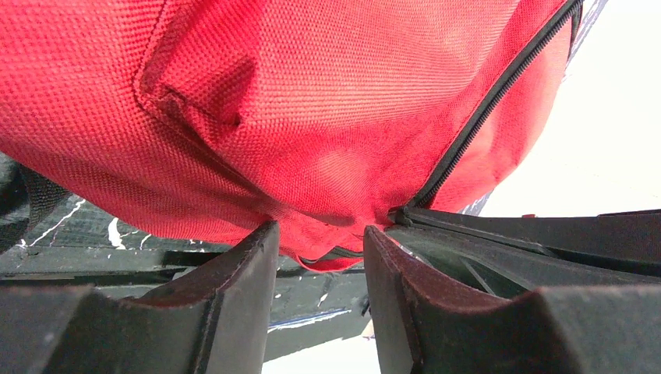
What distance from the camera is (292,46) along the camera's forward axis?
0.287ft

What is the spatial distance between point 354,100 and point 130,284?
0.209m

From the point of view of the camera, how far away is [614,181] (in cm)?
66.7

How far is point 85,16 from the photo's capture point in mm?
67

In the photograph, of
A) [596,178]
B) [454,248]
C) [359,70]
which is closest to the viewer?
[359,70]

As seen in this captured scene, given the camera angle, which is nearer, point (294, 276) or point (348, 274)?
point (294, 276)

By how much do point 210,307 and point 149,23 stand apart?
6.3cm

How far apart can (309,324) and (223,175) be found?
35.4 centimetres

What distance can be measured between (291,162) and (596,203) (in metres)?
0.800

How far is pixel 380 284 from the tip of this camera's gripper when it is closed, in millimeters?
50

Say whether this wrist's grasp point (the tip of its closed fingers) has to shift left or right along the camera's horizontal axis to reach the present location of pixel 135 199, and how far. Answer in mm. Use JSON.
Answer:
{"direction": "left", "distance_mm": 65}

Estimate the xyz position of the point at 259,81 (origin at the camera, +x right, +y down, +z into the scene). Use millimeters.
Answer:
(-16, -27, 83)

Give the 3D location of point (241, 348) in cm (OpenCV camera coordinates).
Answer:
(-2.2, 4.1, 8.7)

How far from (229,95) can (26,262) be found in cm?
17.7

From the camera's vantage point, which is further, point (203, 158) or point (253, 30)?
point (203, 158)

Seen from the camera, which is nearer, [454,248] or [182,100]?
[182,100]

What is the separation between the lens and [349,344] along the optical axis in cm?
56.4

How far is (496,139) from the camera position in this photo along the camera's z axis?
11.68 inches

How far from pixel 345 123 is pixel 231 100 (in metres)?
0.042

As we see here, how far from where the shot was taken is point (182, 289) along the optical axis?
0.075 metres

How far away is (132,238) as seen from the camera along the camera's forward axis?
0.684 feet

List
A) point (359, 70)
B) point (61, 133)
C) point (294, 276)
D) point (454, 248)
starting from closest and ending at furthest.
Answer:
point (61, 133), point (359, 70), point (454, 248), point (294, 276)

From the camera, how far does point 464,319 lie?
0.044 m

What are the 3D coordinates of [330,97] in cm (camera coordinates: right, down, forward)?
(0.2, -2.8, 10.1)

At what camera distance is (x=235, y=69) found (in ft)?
0.268

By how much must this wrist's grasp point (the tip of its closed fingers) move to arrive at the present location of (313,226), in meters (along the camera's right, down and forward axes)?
(-0.004, 0.003, 0.042)

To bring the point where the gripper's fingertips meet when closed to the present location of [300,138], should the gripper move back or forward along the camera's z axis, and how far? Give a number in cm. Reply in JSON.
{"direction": "back", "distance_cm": 4.6}
